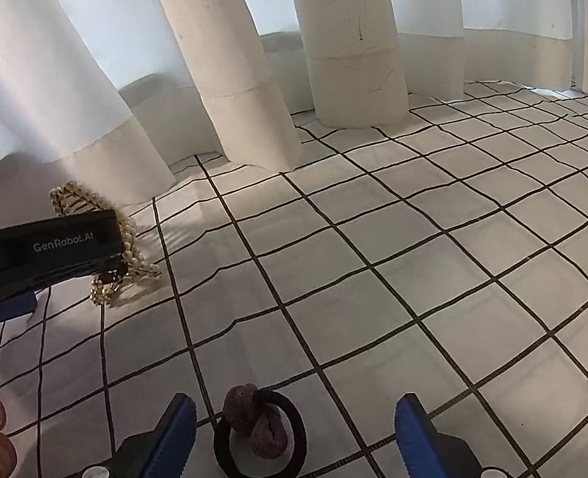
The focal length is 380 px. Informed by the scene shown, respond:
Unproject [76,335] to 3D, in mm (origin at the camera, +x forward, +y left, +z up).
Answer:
(185, 126, -50)

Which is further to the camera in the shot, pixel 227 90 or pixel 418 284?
pixel 227 90

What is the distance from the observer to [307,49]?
27.8cm

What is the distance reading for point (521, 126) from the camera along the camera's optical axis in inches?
11.14

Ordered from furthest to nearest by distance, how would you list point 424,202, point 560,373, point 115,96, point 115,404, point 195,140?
1. point 195,140
2. point 115,96
3. point 424,202
4. point 115,404
5. point 560,373

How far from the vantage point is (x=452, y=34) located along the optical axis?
0.292 m

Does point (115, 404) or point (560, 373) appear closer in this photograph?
point (560, 373)

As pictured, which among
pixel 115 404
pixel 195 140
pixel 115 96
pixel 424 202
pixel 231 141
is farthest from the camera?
pixel 195 140

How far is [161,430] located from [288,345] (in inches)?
2.96

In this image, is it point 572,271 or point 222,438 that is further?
point 572,271

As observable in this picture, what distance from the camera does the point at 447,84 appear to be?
0.327m

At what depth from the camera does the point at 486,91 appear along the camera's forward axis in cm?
36.3

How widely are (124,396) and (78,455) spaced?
3.6cm

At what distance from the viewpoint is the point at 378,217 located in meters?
0.210

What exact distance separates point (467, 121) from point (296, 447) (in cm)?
30.3

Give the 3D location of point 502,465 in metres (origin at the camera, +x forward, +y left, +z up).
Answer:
(0.095, -0.071, -0.072)

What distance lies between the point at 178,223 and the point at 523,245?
21.0 centimetres

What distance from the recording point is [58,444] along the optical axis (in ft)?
0.429

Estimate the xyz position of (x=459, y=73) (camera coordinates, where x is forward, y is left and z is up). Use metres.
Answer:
(0.321, -0.158, 0.170)

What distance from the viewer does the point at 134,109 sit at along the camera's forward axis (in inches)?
11.78

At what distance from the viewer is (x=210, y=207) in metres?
0.251

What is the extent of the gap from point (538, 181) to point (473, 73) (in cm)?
23.8

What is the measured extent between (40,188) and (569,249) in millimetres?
395
